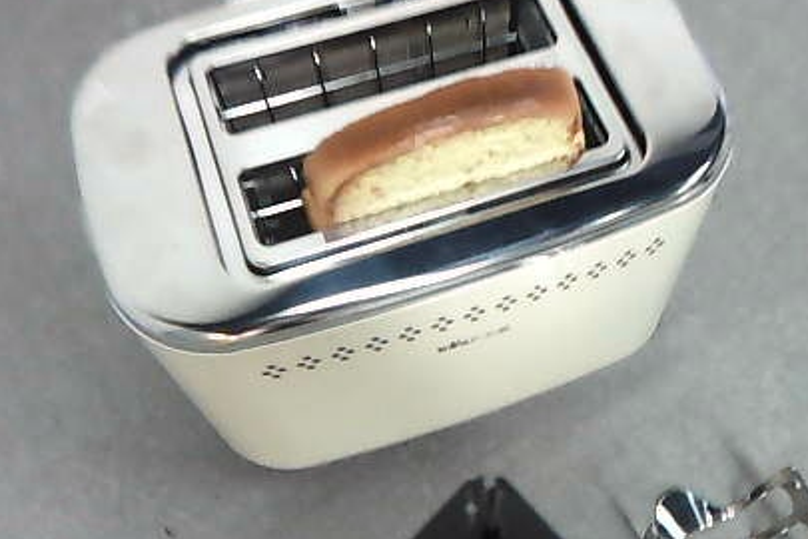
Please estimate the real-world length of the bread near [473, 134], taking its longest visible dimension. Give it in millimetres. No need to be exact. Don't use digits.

One hundred millimetres

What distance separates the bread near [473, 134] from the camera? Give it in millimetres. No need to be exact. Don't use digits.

Three hundred eleven millimetres

